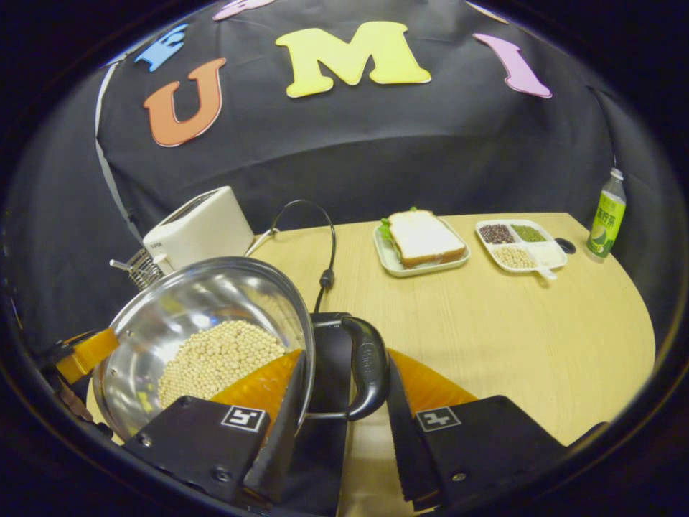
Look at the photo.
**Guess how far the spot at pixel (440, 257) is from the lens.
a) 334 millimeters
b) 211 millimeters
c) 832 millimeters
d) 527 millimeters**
a) 334 millimeters

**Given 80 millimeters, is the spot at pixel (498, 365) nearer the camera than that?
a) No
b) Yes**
a) No

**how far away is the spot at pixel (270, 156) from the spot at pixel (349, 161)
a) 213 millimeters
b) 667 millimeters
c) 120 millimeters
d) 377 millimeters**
a) 213 millimeters

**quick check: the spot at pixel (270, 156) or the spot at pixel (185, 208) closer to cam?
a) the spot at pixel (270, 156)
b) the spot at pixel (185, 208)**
b) the spot at pixel (185, 208)

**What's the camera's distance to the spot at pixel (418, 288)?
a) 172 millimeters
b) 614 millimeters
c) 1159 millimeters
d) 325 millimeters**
d) 325 millimeters

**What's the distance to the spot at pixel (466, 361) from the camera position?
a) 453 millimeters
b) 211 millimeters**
b) 211 millimeters

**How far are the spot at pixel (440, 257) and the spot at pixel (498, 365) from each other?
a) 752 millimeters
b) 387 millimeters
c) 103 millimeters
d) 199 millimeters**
d) 199 millimeters

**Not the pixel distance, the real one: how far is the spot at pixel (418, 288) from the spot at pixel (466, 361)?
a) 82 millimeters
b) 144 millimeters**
b) 144 millimeters

